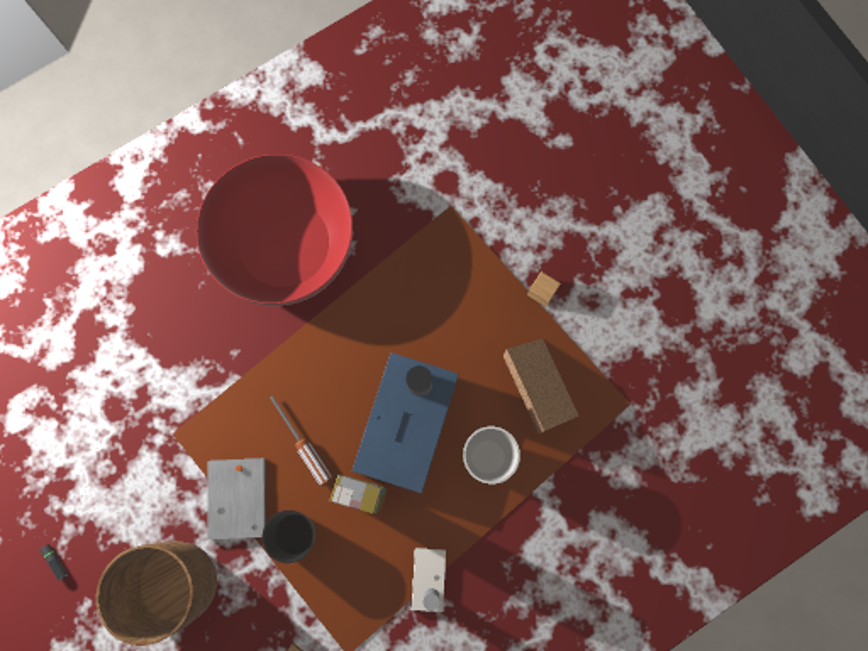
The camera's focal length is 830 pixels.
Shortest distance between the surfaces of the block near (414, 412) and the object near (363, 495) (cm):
0.8
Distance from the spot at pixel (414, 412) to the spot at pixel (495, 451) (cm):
13.1
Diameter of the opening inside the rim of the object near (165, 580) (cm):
11.1
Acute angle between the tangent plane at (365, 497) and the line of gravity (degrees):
90
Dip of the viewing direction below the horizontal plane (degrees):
79
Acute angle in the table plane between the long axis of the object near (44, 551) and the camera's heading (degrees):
35
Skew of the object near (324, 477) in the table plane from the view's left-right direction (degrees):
56
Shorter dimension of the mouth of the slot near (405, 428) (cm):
1.6
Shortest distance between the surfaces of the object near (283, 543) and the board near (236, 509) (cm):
1.1
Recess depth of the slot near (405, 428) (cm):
0.4
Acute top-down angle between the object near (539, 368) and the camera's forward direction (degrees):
22
